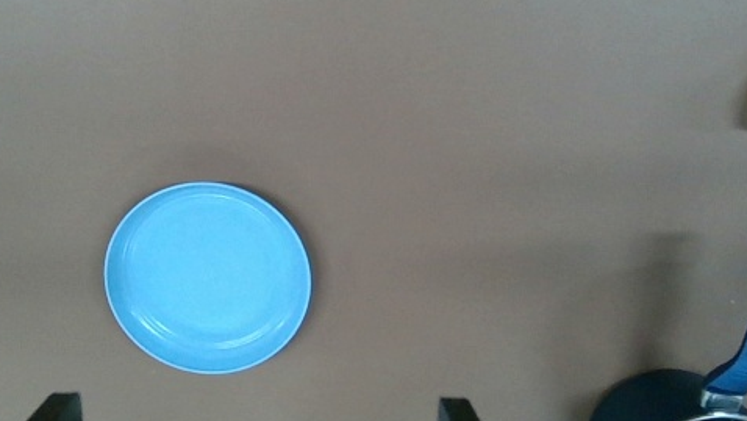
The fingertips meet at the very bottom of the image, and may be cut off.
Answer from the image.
**Relative to the gripper, how far over to the left or right is the blue plate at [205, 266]?**
Left 8.4 centimetres

**Along the gripper's pointing direction, would the blue plate lie beyond a 70 centimetres advance? Write 1 for yes and 0 for no.**
0

